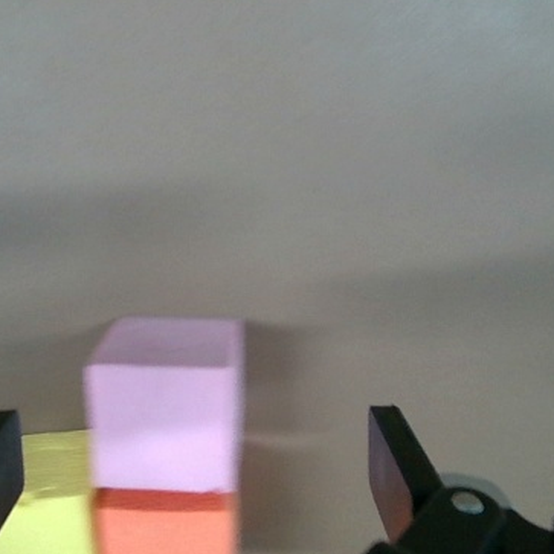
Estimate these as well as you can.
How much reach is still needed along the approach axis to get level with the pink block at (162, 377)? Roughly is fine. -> 0.08 metres.
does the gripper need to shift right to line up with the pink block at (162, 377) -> No.
